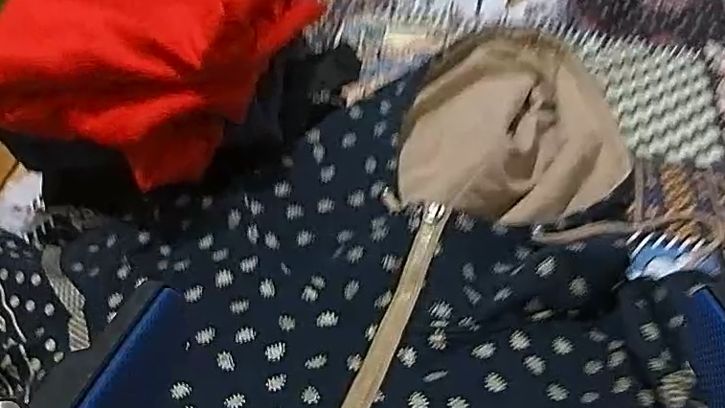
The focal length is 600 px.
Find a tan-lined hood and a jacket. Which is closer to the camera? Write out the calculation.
Tan-lined hood: pixel (525, 134), depth ≈ 45.4 cm
Jacket: pixel (131, 57), depth ≈ 35.2 cm
Compare the depths: 35.2 < 45.4
Closer: jacket
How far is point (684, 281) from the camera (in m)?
0.316
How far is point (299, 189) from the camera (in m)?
0.418
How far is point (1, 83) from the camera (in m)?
0.337
